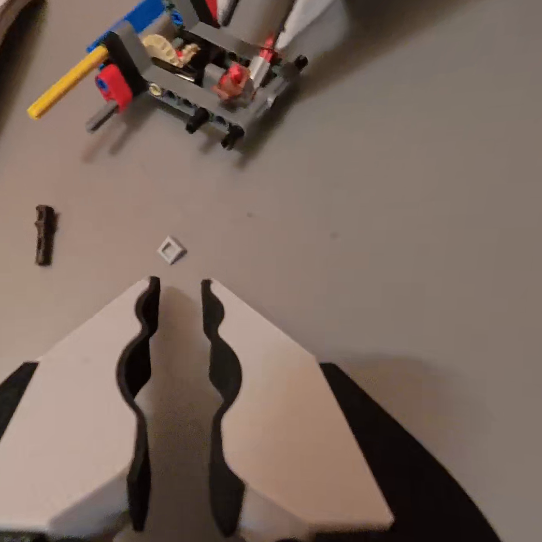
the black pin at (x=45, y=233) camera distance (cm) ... 15
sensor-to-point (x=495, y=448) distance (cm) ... 16
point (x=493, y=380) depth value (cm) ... 17
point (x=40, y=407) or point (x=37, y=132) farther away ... point (x=37, y=132)
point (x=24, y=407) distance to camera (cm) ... 7
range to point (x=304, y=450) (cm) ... 7
